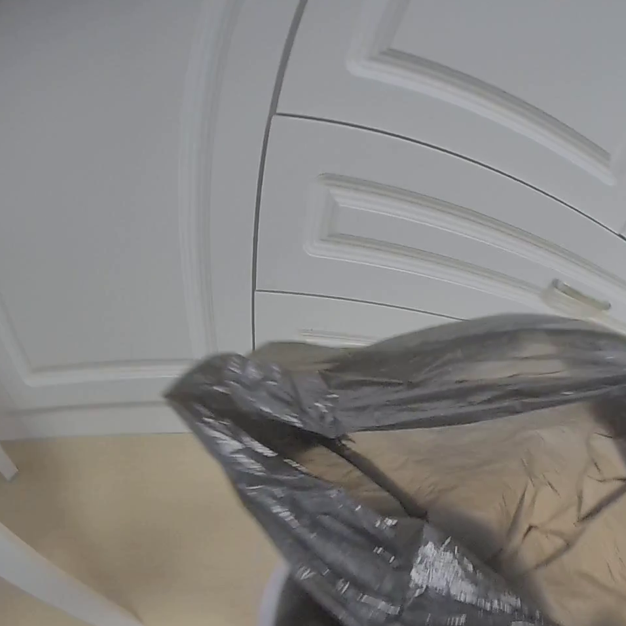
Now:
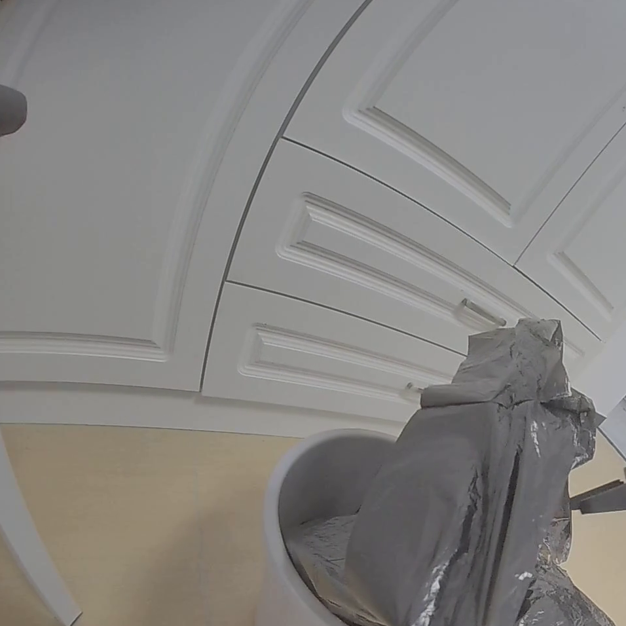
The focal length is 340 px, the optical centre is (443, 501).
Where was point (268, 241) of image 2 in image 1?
[293, 239]
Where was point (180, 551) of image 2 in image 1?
[239, 569]
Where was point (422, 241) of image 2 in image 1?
[492, 213]
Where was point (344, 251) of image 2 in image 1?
[390, 236]
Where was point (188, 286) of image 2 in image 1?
[217, 302]
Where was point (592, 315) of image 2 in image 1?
out of view
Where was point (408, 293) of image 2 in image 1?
[482, 277]
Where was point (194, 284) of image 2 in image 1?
[223, 299]
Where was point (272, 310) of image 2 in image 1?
[316, 315]
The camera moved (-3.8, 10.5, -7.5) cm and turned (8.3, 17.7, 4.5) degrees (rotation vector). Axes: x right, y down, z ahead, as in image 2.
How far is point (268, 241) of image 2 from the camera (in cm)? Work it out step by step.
Same point in image 1: (293, 239)
Lens distortion: too large to triangulate
Depth ~ 31.9 cm
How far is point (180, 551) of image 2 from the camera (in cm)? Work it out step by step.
Same point in image 1: (239, 569)
Lens distortion: too large to triangulate
Depth ~ 36.8 cm
